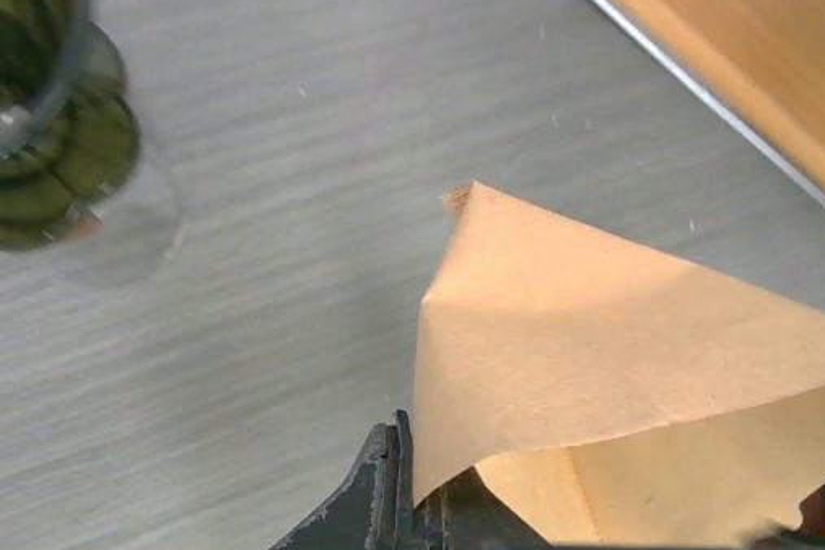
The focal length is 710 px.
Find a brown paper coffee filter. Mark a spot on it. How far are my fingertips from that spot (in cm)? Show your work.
Where the fingertips would meet: at (414, 443), depth ≈ 14.9 cm
Brown paper coffee filter: at (651, 399), depth ≈ 11.2 cm
Ahead = object depth − fingertip depth = 11.2 − 14.9 = -3.7 cm
Right of the fingertips ≈ 3.9 cm
Down from the fingertips ≈ -1.1 cm
Distance = √(ahead² + right² + down²) = √((-3.7)² + 3.9² + (-1.1)²) = 5.5 cm
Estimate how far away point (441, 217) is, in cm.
41.7
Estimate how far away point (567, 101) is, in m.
0.437
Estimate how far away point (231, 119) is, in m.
0.403
